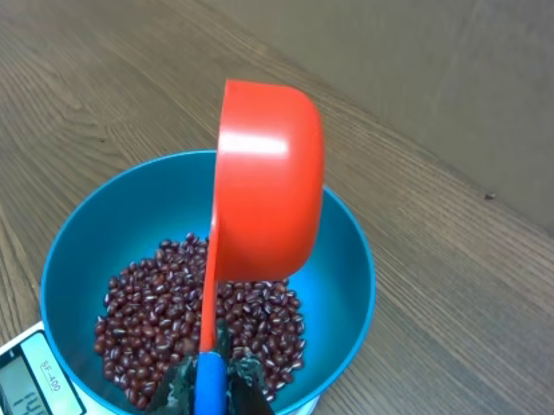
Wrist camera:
How far is the scoop displaced sideways from the gripper fingers?
right by 12 millimetres

Are you pointing at the blue bowl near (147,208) closely enough that the miss is under 30 millimetres? Return a boolean.
false

How much up or down, in tool terms, separates the jaws' aim from the scoop?
up by 39 millimetres

How much does the wrist need to advance for the fingertips to be even with the scoop?
~33 millimetres

gripper pushed 89 millimetres where it points... still short of the blue bowl? Return a boolean.
true

